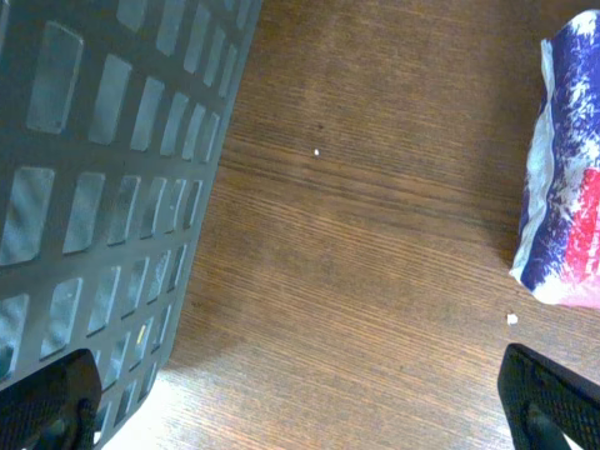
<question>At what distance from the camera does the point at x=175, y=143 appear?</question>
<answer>18.5 cm</answer>
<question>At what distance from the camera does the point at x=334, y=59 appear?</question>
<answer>25.5 cm</answer>
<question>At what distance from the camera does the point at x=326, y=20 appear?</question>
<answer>25.5 cm</answer>
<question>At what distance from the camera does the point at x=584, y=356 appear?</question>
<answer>22.8 cm</answer>
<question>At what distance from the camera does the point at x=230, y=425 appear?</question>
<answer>28.0 cm</answer>
